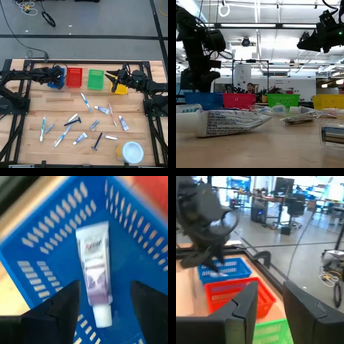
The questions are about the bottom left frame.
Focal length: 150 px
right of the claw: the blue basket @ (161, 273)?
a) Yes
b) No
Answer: a
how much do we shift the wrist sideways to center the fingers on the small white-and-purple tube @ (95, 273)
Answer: 8 millimetres left
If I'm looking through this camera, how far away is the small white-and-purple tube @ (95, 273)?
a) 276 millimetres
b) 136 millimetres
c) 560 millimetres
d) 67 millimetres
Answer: b
